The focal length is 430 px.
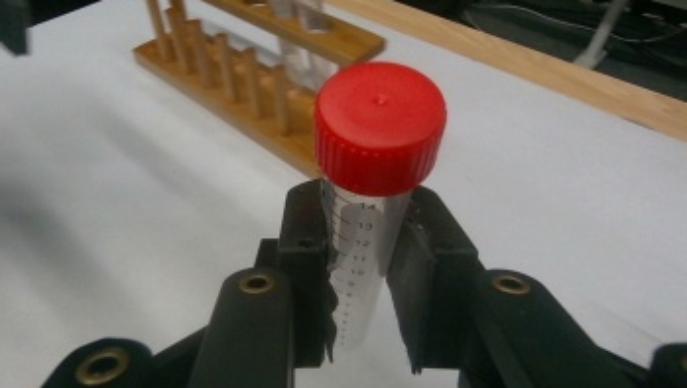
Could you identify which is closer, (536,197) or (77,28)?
(536,197)

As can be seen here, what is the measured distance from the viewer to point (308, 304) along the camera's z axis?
77 mm

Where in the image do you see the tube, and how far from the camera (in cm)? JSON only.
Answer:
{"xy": [359, 262], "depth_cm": 8.6}

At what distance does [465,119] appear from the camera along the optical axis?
36.5cm

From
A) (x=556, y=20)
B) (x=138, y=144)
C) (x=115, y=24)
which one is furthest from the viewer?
(x=556, y=20)

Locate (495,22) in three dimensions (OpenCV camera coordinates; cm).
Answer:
(61.6, -70.0, 178.5)

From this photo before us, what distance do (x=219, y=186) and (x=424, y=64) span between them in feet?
0.776

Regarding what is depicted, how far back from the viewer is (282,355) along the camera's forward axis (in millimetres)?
54

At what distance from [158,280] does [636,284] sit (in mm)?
286

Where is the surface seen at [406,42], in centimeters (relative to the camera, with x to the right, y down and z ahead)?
(6.4, -15.6, 44.6)

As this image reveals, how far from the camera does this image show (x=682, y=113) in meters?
0.416

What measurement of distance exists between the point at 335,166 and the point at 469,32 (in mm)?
500

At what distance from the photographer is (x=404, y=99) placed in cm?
6.4

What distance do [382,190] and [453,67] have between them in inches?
15.13

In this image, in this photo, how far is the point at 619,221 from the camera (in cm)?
29.8

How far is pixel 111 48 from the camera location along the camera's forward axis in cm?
42.0

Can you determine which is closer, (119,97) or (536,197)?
(536,197)

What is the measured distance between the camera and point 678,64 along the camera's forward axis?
1601 mm
